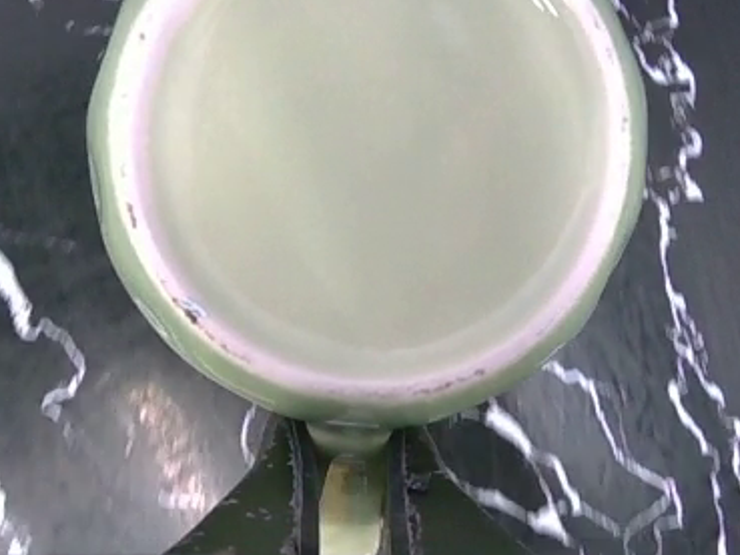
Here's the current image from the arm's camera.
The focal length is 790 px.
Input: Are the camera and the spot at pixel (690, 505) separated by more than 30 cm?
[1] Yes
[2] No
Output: 2
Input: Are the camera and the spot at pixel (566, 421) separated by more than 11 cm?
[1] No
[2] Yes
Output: 2
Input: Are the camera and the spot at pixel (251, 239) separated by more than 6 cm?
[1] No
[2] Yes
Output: 2
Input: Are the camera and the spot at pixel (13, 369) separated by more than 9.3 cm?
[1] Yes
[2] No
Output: 1
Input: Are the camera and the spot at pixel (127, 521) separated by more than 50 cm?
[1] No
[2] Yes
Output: 1
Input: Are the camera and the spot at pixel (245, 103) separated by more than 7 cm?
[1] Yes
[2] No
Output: 1
